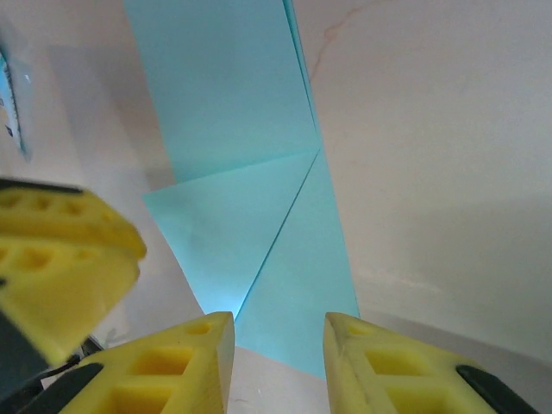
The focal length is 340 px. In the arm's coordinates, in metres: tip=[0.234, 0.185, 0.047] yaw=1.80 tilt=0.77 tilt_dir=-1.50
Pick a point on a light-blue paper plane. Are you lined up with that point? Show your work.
Light-blue paper plane: pixel (250, 226)
Where the gripper would land if lowered vertically: (351, 277)
Gap right in the image ≈ -0.051 m
Gap up in the image ≈ 0.004 m
Image right, in the arm's axes = (cos(yaw), sin(yaw)) = (cos(1.80), sin(1.80)) = (-0.227, 0.974)
Image up, in the arm's axes = (-sin(yaw), cos(yaw)) = (-0.974, -0.227)
Move = gap right × image right + gap up × image up = -0.051 × (-0.227, 0.974) + 0.004 × (-0.974, -0.227) = (0.008, -0.051) m
Target = tip + move = (0.234, 0.185) + (0.008, -0.051) = (0.242, 0.134) m
Distance to move = √(0.008² + (-0.051)²) = 0.052 m
Lined up (within 0.02 m)? 0.052 ≥ 0.02, so no
